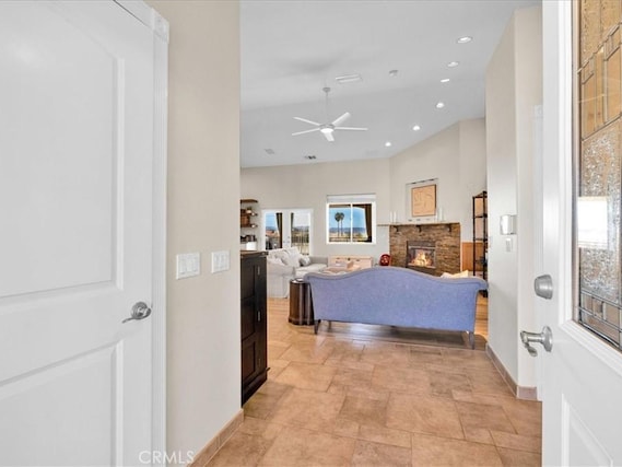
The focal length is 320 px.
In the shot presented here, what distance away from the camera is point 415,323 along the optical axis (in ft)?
11.6

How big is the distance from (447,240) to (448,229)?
0.24 metres

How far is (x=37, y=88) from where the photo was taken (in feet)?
3.13

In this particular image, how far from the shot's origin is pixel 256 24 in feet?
10.1

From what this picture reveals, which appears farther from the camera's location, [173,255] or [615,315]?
[173,255]

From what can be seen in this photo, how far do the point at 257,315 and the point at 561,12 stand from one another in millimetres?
2415

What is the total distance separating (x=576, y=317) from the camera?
2.33 ft

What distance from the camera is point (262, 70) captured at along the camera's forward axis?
4148 mm

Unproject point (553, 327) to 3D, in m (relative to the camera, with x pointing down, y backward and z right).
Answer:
(0.23, -0.78, 0.61)

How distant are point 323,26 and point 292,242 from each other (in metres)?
6.55

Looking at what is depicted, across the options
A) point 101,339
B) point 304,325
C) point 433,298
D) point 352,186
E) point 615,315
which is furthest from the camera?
point 352,186

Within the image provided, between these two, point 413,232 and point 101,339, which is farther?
point 413,232

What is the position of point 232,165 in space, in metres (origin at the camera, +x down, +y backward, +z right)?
(-0.43, -2.00, -0.49)

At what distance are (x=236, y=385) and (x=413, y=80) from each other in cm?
457

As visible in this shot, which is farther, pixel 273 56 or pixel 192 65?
pixel 273 56

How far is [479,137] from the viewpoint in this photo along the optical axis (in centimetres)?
644

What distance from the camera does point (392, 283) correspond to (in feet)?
11.6

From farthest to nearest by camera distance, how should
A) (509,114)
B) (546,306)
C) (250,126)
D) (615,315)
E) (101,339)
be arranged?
(250,126) → (509,114) → (101,339) → (546,306) → (615,315)

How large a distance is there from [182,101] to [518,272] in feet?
8.42

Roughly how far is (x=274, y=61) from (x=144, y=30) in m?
2.92

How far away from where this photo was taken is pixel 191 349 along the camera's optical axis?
1641mm

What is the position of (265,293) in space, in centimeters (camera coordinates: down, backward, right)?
(51, -272, -39)

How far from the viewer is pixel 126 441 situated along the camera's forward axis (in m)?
1.23
